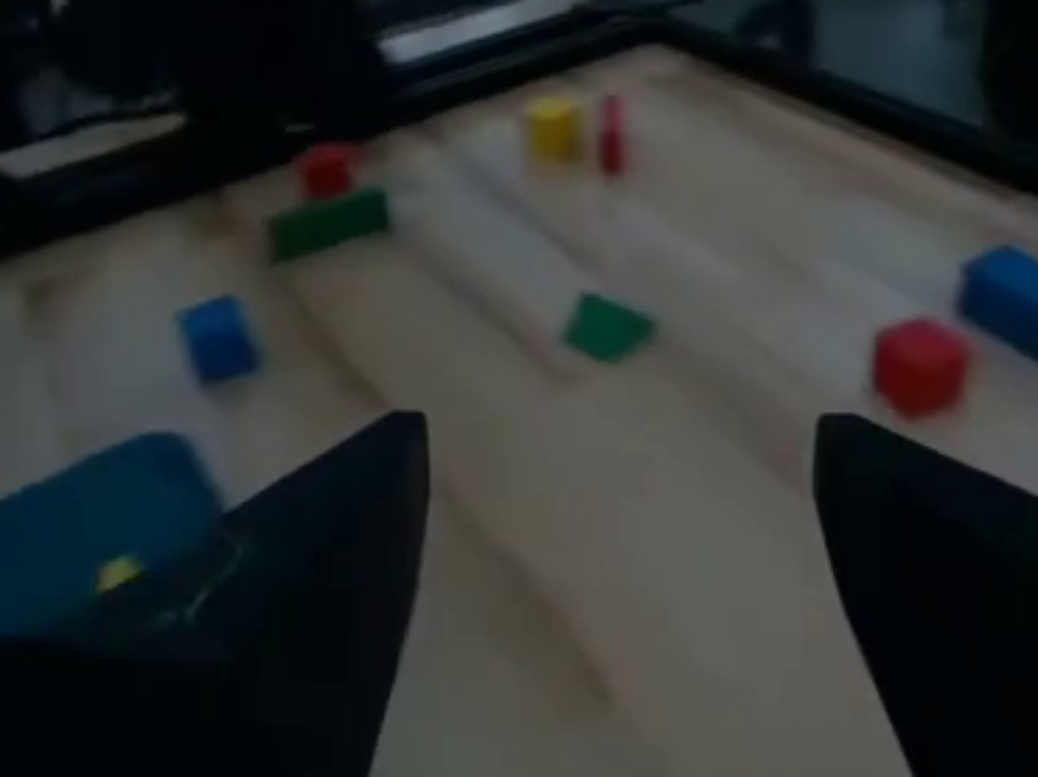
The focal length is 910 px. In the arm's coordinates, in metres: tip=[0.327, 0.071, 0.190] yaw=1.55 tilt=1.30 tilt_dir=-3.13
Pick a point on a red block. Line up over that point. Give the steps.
Red block: at (915, 371)
Going straight down, the gripper lands: below the image
Error right in the image ≈ 0.126 m
Error up in the image ≈ 0.216 m
Image right, in the arm's axes = (cos(yaw), sin(yaw)) = (cos(1.55), sin(1.55)) = (0.021, 1.000)
Image up, in the arm's axes = (-sin(yaw), cos(yaw)) = (-1.000, 0.021)
Move = error right · image right + error up · image up = 0.126 · (0.021, 1.000) + 0.216 · (-1.000, 0.021) = (-0.213, 0.131) m
Goal = tip + move = (0.327, 0.071) + (-0.213, 0.131) = (0.114, 0.202) m
Distance to move = √((-0.213)² + 0.131²) = 0.250 m
Lined up already (within 0.02 m)? 0.250 ≥ 0.02, so no
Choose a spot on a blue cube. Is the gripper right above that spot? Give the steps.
Blue cube: at (1028, 301)
Going straight down, the gripper lands: below the image
Error right in the image ≈ 0.191 m
Error up in the image ≈ 0.258 m
Image right, in the arm's axes = (cos(yaw), sin(yaw)) = (cos(1.55), sin(1.55)) = (0.021, 1.000)
Image up, in the arm's axes = (-sin(yaw), cos(yaw)) = (-1.000, 0.021)
Move = error right · image right + error up · image up = 0.191 · (0.021, 1.000) + 0.258 · (-1.000, 0.021) = (-0.254, 0.196) m
Goal = tip + move = (0.327, 0.071) + (-0.254, 0.196) = (0.073, 0.267) m
Distance to move = √((-0.254)² + 0.196²) = 0.321 m
Lined up (within 0.02 m)? 0.321 ≥ 0.02, so no
